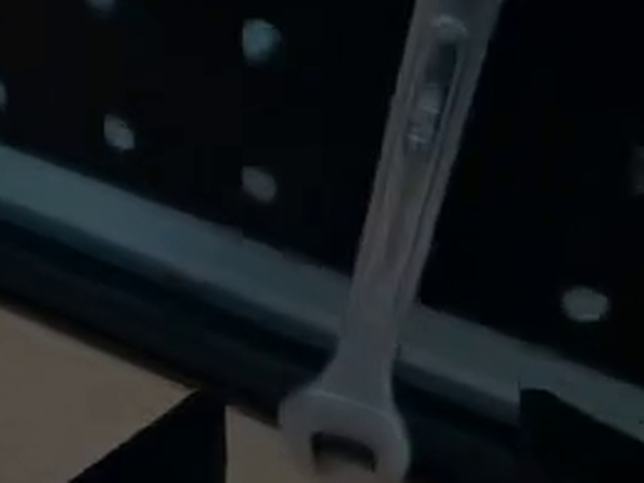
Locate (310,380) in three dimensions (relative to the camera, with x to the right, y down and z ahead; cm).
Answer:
(-0.3, 3.1, 18.1)

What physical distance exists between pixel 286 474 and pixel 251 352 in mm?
29

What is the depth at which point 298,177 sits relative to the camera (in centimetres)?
15.5

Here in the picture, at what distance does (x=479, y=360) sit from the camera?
0.170m

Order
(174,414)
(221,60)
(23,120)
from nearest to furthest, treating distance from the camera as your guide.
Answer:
(174,414) → (221,60) → (23,120)

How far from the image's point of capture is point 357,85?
0.441 feet

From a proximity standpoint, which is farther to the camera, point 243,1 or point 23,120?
point 23,120

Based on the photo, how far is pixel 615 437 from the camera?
0.089 metres

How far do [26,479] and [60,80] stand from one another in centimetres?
8.8

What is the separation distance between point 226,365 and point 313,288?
0.029 metres

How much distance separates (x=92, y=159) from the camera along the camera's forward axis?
17.8cm

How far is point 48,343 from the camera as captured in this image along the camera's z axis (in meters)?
0.200

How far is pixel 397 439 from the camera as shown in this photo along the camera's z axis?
0.161 m

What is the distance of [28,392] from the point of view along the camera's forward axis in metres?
0.191

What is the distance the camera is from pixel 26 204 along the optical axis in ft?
0.662

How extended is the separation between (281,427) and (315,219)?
0.153ft

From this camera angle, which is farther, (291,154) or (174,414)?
(291,154)

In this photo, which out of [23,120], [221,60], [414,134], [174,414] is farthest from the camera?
[23,120]

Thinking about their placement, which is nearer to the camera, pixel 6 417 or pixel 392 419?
pixel 392 419

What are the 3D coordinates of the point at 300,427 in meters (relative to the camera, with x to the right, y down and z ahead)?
(-0.005, 0.039, 0.170)

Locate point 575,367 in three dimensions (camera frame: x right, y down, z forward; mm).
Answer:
(50, 25, 162)

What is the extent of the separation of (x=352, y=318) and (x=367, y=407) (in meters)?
0.022

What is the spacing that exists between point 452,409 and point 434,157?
0.230 ft
